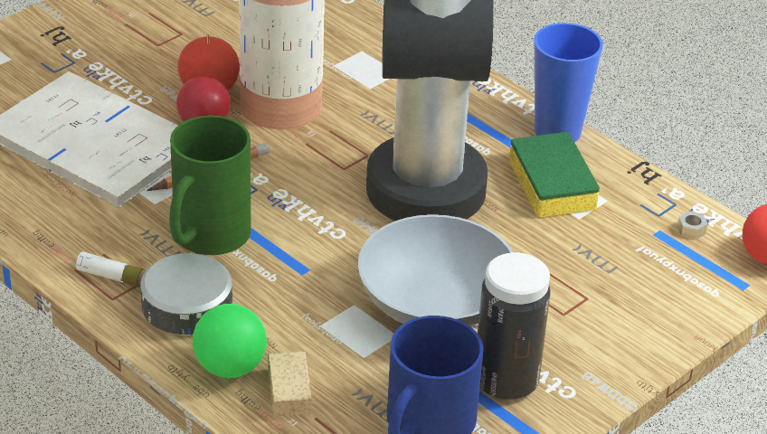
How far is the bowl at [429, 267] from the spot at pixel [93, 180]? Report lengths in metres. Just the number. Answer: 0.35
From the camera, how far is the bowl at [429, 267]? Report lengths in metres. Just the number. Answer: 1.85
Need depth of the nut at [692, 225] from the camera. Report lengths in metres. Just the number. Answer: 1.90
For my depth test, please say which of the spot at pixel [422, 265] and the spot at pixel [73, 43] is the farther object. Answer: spot at pixel [73, 43]
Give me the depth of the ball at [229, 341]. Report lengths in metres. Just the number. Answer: 1.68
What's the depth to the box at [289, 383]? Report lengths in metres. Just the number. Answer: 1.70
